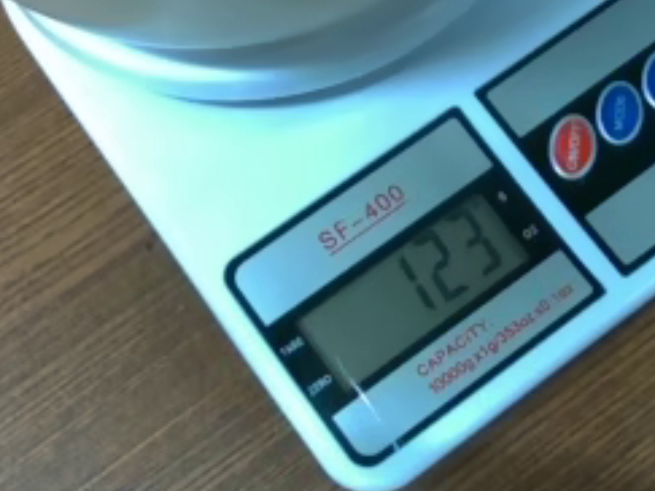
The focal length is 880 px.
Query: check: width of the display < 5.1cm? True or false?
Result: True.
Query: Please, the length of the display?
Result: About 5.1cm.
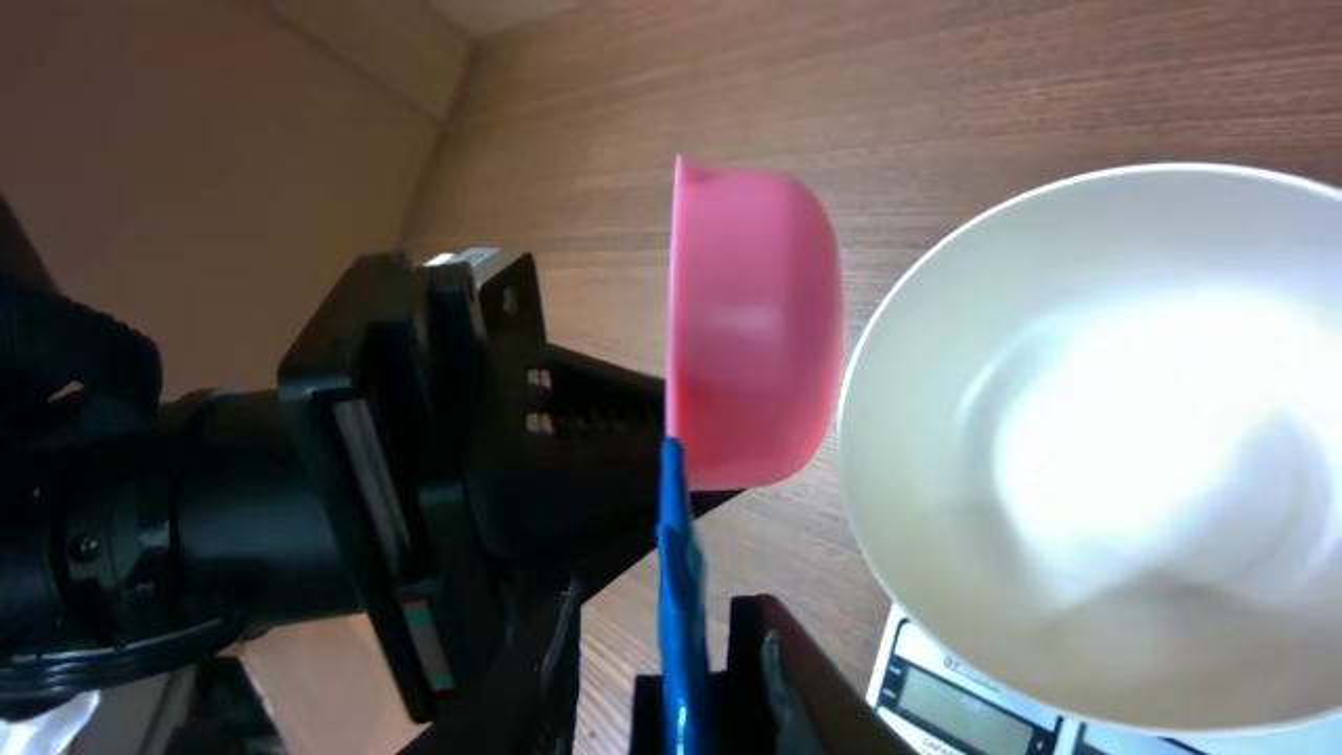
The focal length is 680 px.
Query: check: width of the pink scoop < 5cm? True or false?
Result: True.
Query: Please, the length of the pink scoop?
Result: About 6.1cm.
